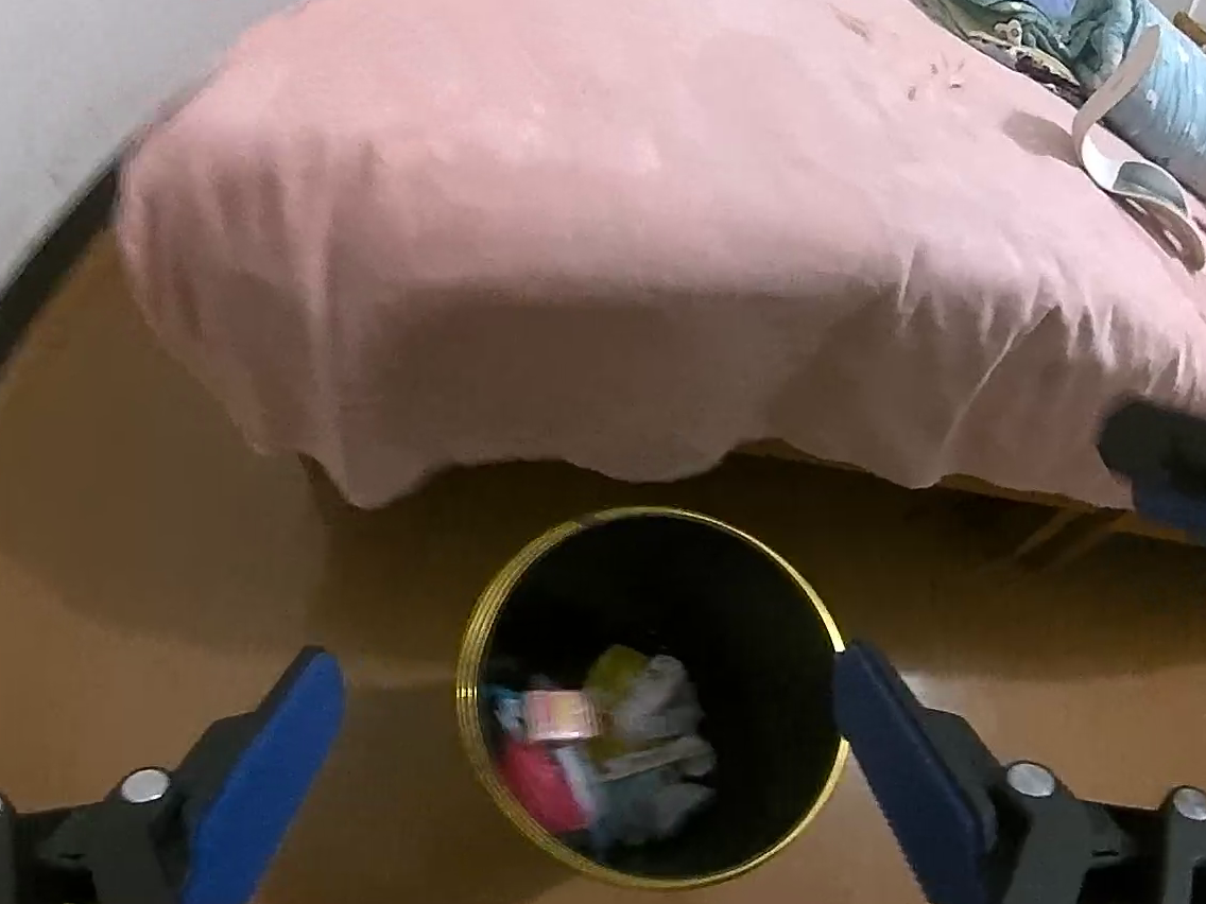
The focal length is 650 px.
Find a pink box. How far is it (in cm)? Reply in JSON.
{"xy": [565, 715], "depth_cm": 50.5}
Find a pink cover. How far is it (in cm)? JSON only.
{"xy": [631, 206], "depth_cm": 34.6}
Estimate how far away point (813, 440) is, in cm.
49.8
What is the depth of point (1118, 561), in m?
0.84
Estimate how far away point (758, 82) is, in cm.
51.9
